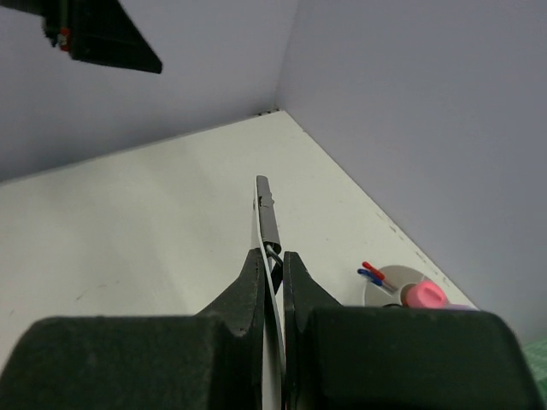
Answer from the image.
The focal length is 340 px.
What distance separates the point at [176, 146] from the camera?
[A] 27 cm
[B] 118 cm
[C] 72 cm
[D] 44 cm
C
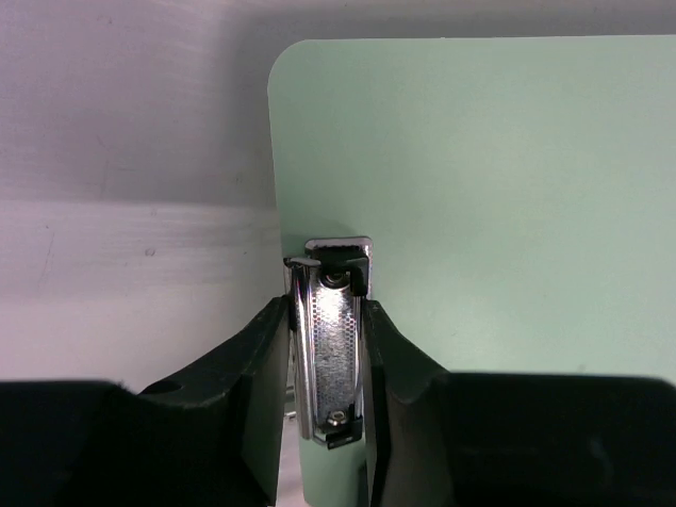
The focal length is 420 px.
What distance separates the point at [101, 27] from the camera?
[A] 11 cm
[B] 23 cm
A
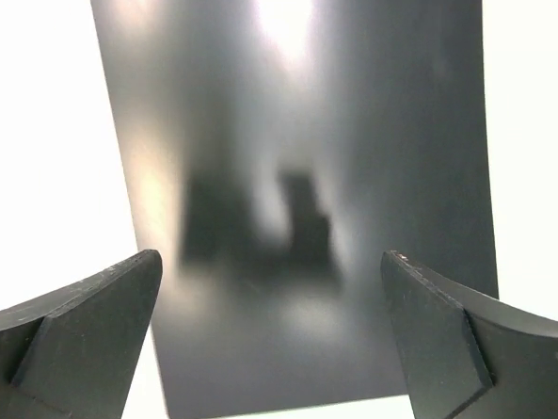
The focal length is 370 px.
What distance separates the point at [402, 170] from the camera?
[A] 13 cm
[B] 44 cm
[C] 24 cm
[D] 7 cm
C
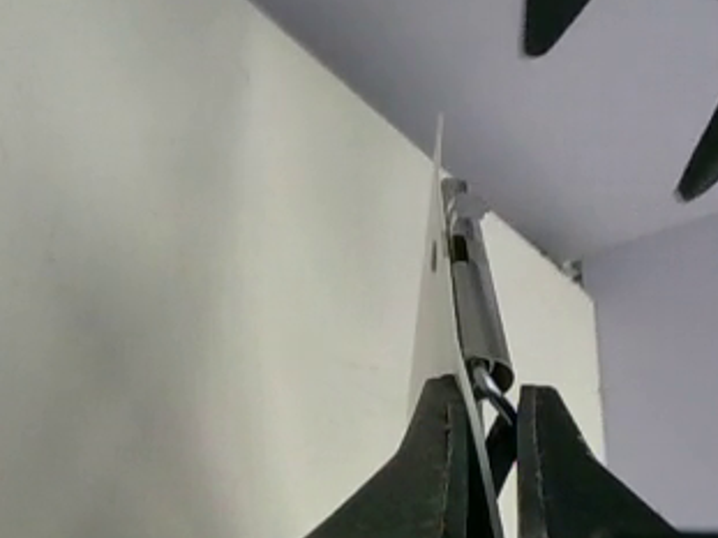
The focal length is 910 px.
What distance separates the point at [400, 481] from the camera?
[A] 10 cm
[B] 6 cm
A
